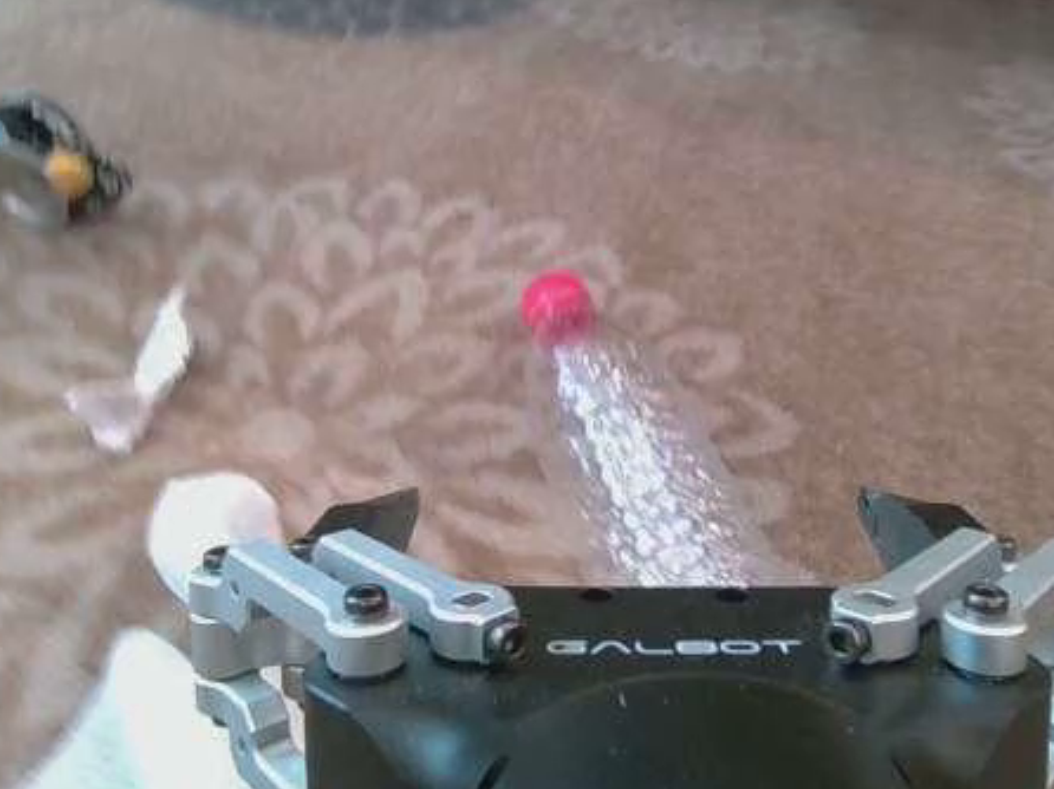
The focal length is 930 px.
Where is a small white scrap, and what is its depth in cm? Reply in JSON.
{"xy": [164, 350], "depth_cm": 39.9}
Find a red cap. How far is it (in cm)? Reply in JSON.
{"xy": [556, 305], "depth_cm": 41.4}
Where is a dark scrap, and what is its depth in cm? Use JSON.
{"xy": [43, 161], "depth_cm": 44.8}
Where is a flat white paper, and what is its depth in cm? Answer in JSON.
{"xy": [161, 690], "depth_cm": 26.0}
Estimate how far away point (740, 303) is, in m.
0.503
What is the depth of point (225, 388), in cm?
40.3
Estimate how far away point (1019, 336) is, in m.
0.510
